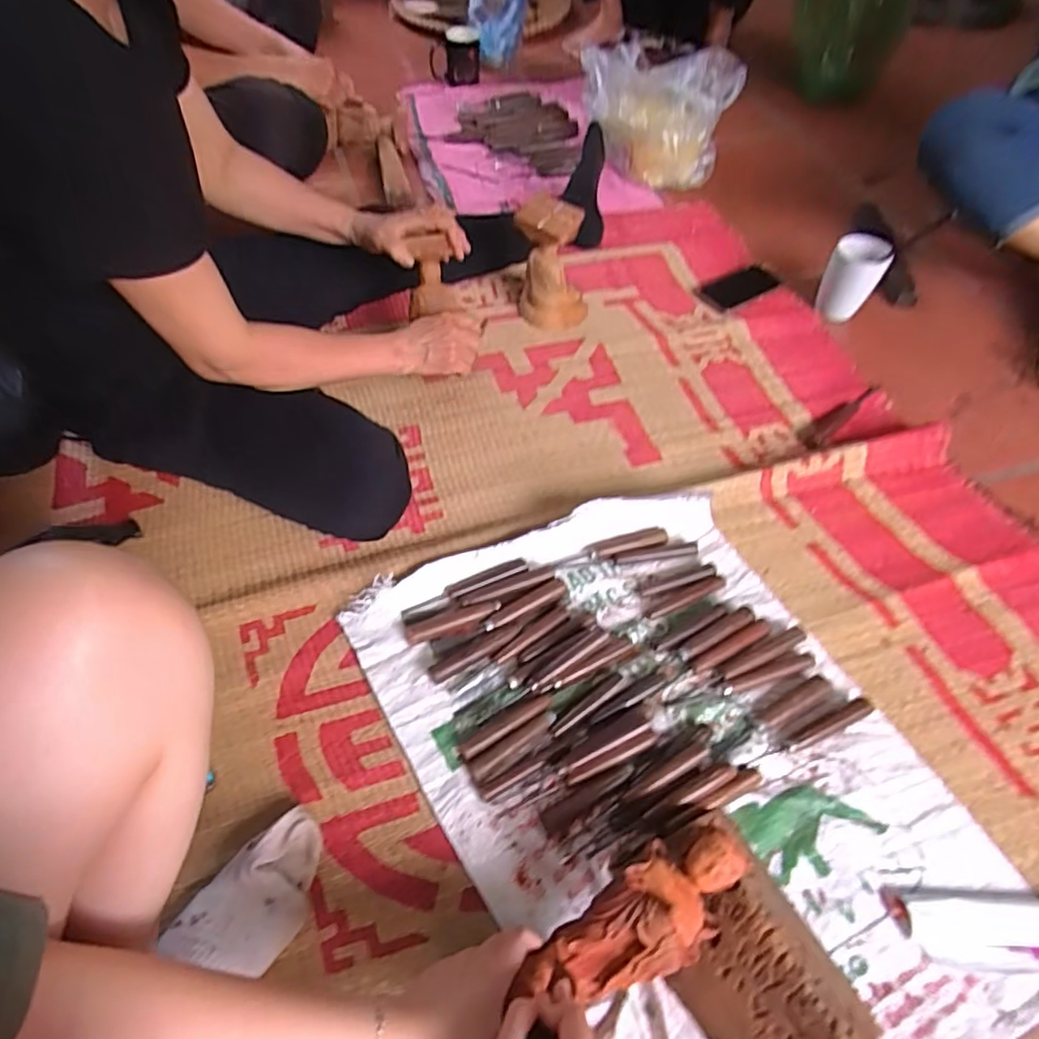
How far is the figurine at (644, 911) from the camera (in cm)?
49.3
